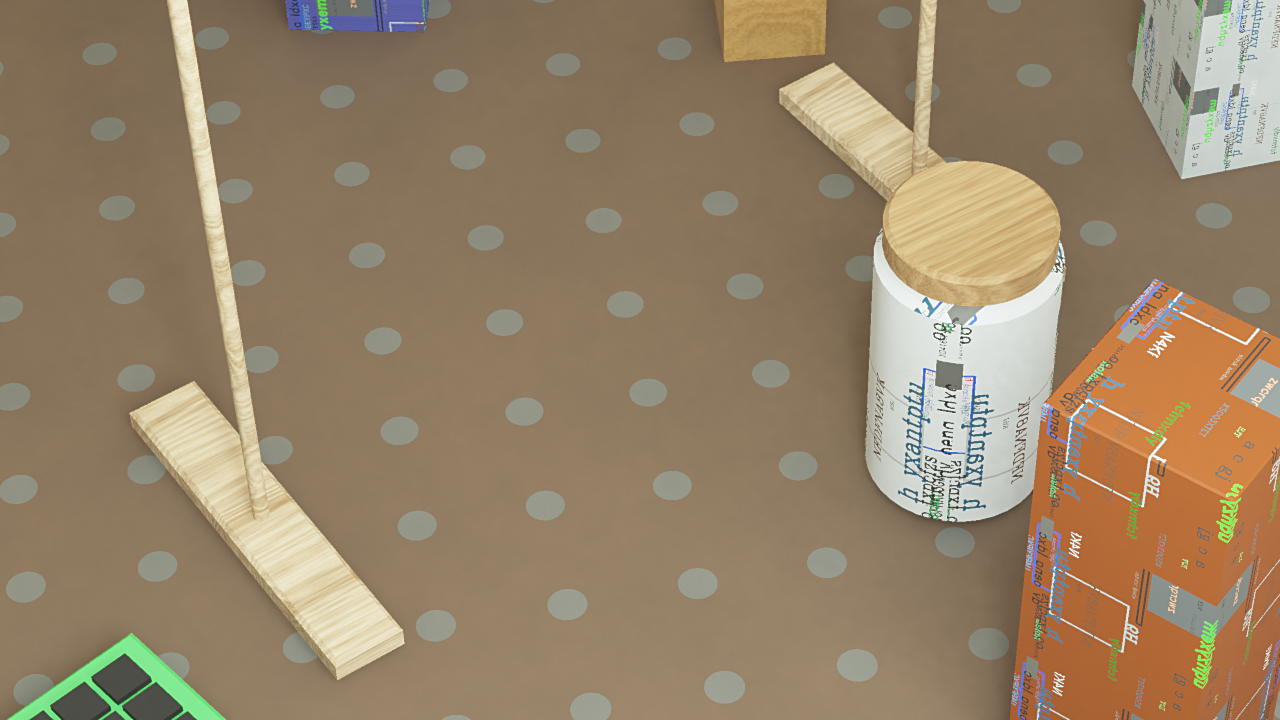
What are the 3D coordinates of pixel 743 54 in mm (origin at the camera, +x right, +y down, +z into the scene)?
(47, -138, 1467)

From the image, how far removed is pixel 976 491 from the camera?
4.137ft

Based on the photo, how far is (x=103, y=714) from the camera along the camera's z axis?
1.21 metres

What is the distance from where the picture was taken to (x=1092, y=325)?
4.437ft

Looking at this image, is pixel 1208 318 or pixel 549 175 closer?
pixel 1208 318

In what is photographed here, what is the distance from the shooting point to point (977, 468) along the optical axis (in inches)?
49.25

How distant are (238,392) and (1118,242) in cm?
39.6

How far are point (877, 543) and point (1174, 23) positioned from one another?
0.27 m

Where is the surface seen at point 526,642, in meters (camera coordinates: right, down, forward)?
(-0.043, 0.108, 1.245)

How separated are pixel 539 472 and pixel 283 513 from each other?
0.10 metres

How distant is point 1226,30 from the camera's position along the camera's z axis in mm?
1351

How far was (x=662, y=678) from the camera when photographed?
48.48 inches

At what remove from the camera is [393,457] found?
1311mm

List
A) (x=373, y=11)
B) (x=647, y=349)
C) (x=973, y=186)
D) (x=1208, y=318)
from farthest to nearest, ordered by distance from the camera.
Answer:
1. (x=373, y=11)
2. (x=647, y=349)
3. (x=973, y=186)
4. (x=1208, y=318)

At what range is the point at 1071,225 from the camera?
1.39 meters

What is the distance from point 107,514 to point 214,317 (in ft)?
0.37

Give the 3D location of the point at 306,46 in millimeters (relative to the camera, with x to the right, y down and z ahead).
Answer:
(-152, -143, 1483)

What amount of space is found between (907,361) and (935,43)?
29.5 cm

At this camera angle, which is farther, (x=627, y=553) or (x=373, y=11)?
(x=373, y=11)

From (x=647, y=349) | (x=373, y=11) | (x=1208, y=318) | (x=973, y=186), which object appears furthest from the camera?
(x=373, y=11)

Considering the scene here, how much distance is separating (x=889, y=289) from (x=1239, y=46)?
245mm

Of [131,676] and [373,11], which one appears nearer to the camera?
[131,676]

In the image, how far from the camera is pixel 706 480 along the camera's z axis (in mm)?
1299
